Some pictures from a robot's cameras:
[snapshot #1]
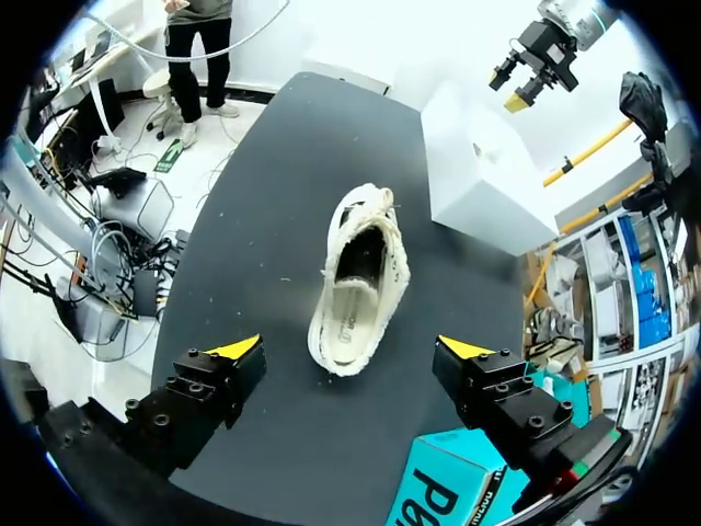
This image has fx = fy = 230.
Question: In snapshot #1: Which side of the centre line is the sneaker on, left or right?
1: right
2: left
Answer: 2

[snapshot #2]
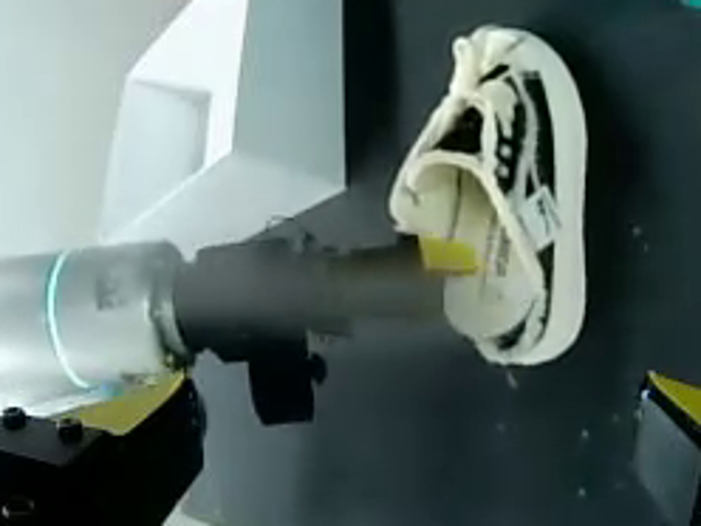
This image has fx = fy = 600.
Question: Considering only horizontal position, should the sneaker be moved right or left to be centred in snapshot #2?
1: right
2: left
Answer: 2

